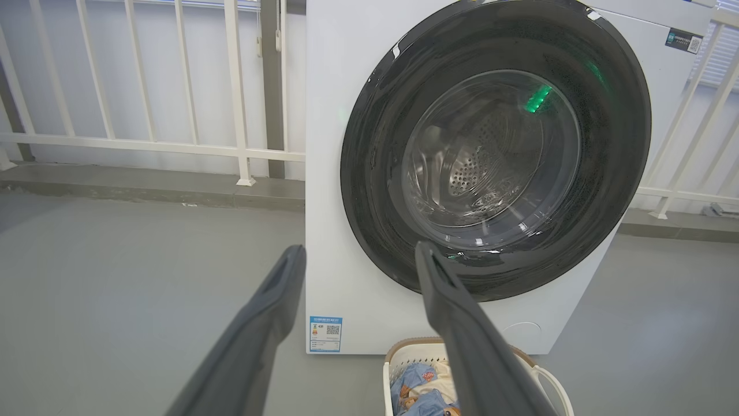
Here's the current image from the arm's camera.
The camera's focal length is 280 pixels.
**Give the depth of the door at [381, 173] relative to the camera.**
42.5 cm

**what depth is point [45, 122] at**
105.7 cm

**Camera distance of the white railing at [144, 144]?**
113.0 cm

